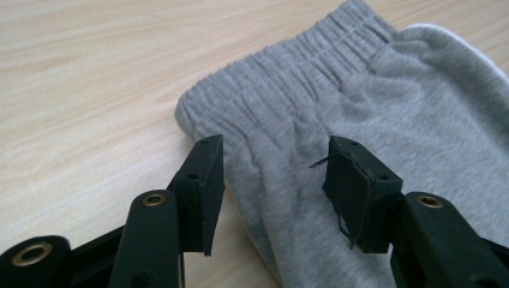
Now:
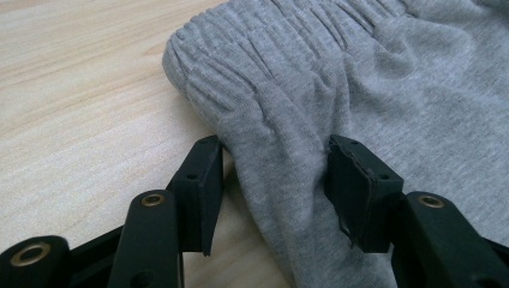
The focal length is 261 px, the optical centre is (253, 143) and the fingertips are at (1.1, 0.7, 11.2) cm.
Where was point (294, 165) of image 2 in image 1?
[276, 194]
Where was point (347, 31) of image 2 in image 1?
[319, 87]
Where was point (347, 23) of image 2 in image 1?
[319, 79]
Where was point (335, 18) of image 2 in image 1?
[309, 77]
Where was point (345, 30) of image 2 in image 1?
[317, 86]
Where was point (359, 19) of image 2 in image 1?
[329, 75]
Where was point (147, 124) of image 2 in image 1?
[161, 160]
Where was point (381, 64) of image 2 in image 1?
[346, 111]
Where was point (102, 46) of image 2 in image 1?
[124, 95]
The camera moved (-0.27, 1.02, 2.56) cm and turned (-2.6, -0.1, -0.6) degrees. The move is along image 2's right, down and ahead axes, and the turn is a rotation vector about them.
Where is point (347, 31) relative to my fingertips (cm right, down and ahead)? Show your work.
Match in image 1: (319, 87)
Lens distortion: small
Without the rotation = (319, 87) rotated by (2.6, 0.1, 0.6) degrees = (321, 75)
Shift in y = 75 - 31 = 44 px
Pixels from centre = 75 - 143 = -68 px
Depth = (focal length · move down - pixels from centre · move ahead) / shift = (261 · 1.02 - (-68) · 2.56) / 44 = (266.22 - (-174.08)) / 44 = 440.3 / 44 = 10.0 cm
Right of the camera = (x - centre x) · depth / focal length = (347 - 253) · 10.0 / 261 = 3.6 cm
Down from the camera = (y - centre y) · depth / focal length = (31 - 143) · 10.0 / 261 = -4.3 cm
Offset = (right, down, depth) - fingertips = (3.6, -4.3, 10.0) - (1.1, 0.7, 11.2) = (2.5, -5.0, -1.2) cm
Would the fingertips close on that exact spot? no
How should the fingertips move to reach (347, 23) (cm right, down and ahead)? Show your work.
Match in image 1: (319, 79)
Lens distortion: small
Without the rotation = (319, 79) rotated by (2.6, 0.1, 0.6) degrees = (321, 67)
Shift in y = 67 - 23 = 44 px
Pixels from centre = 67 - 143 = -76 px
Depth = (focal length · move down - pixels from centre · move ahead) / shift = (261 · 1.02 - (-76) · 2.56) / 44 = (266.22 - (-194.56)) / 44 = 460.78 / 44 = 10.5 cm
Right of the camera = (x - centre x) · depth / focal length = (347 - 253) · 10.5 / 261 = 3.8 cm
Down from the camera = (y - centre y) · depth / focal length = (23 - 143) · 10.5 / 261 = -4.8 cm
Offset = (right, down, depth) - fingertips = (3.8, -4.8, 10.5) - (1.1, 0.7, 11.2) = (2.7, -5.5, -0.7) cm
Would the fingertips close on that exact spot? no
